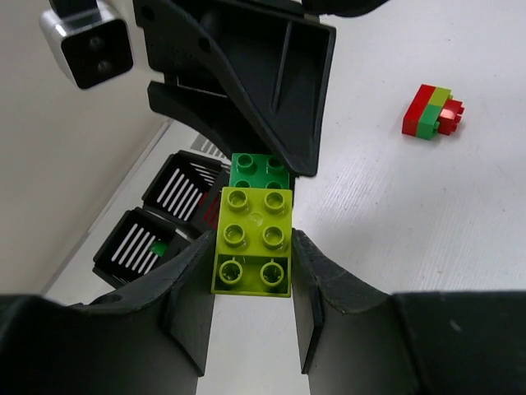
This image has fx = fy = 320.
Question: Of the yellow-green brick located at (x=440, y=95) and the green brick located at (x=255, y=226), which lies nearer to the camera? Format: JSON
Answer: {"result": "green brick"}

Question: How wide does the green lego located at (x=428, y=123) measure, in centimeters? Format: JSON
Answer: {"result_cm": 2.5}

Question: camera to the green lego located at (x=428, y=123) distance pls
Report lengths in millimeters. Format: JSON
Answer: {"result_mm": 404}

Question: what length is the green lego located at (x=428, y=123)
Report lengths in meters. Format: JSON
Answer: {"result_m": 0.042}

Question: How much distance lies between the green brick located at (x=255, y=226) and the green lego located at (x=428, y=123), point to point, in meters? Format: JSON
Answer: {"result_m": 0.359}

